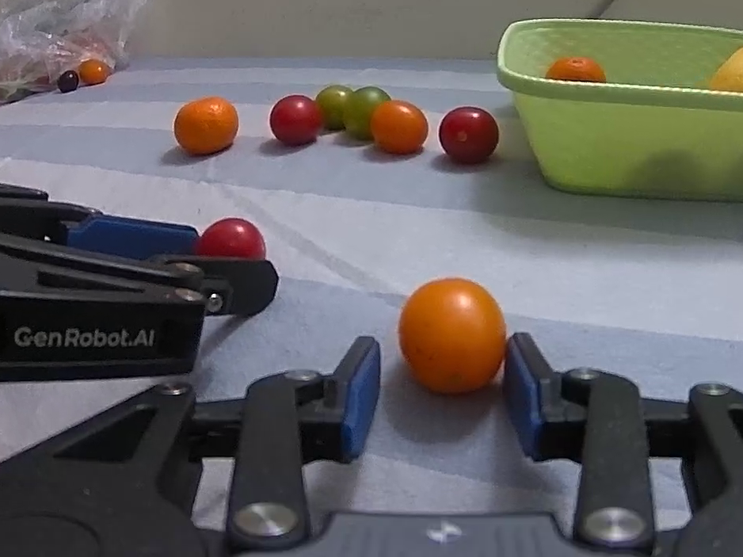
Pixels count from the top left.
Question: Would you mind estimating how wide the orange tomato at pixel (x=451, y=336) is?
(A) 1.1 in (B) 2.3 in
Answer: A

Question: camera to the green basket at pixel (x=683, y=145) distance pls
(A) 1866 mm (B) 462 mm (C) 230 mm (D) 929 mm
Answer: C

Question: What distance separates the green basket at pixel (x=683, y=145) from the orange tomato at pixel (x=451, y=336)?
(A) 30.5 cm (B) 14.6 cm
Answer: B

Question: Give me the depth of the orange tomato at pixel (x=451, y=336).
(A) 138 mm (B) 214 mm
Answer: A

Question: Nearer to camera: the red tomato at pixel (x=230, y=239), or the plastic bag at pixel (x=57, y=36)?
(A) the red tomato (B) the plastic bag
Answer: A

